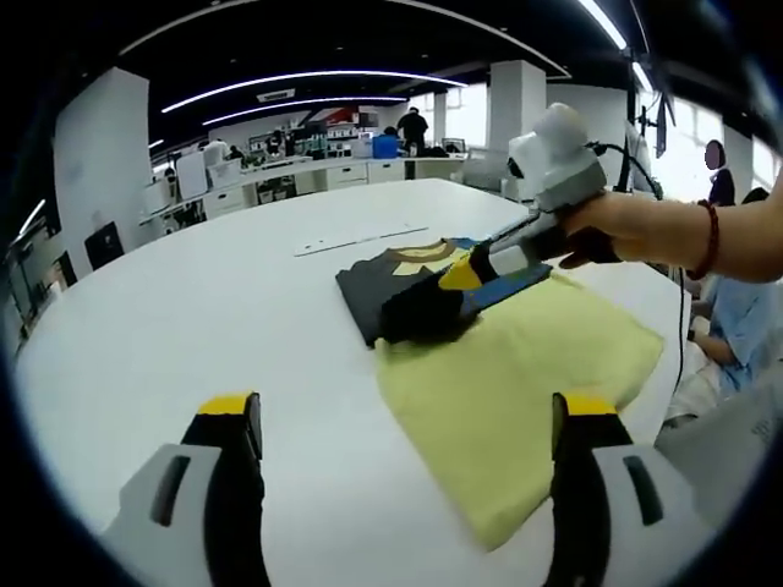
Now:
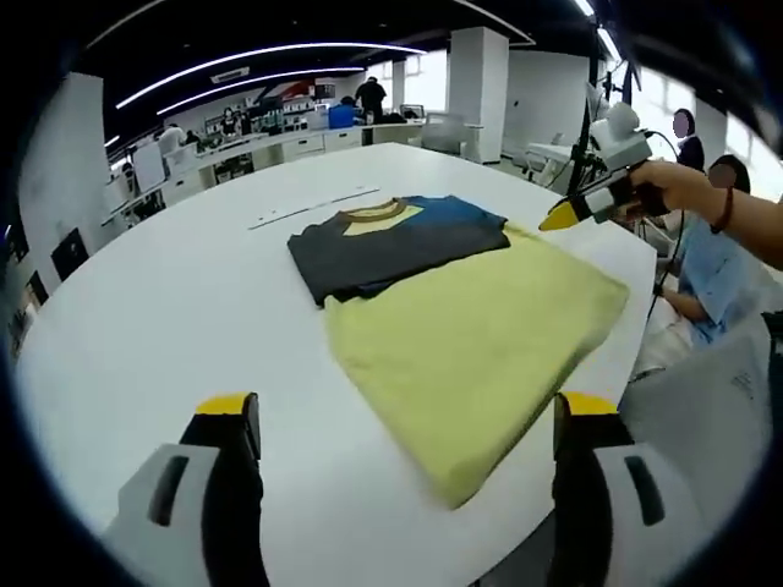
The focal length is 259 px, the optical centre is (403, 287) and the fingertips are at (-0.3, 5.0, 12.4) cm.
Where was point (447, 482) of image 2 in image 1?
[484, 525]
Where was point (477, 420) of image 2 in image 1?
[517, 468]
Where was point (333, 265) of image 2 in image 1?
[383, 305]
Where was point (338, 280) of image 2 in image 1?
[388, 321]
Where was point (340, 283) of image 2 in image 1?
[390, 323]
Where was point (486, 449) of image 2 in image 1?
[522, 496]
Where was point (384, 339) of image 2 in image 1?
[434, 385]
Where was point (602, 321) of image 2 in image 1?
[637, 369]
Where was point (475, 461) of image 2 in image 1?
[511, 507]
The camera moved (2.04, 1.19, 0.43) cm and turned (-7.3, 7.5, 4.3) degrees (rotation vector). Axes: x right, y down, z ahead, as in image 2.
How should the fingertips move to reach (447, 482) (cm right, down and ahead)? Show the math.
Same point in image 1: (484, 525)
Lens distortion: too large to triangulate
Estimated depth ≈ 12.9 cm
Right of the camera ≈ 2.9 cm
Down from the camera ≈ 12.5 cm
From the fingertips = (right, down, depth) - fingertips = (2.9, 12.5, 12.9) - (-0.3, 5.0, 12.4) = (3.2, 7.5, 0.5) cm
Between the fingers? no
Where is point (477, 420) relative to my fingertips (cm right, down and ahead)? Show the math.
Same point in image 1: (517, 468)
Lens distortion: too large to triangulate
Estimated depth ≈ 16.7 cm
Right of the camera ≈ 5.5 cm
Down from the camera ≈ 9.7 cm
From the fingertips = (right, down, depth) - fingertips = (5.5, 9.7, 16.7) - (-0.3, 5.0, 12.4) = (5.8, 4.7, 4.3) cm
Between the fingers? no
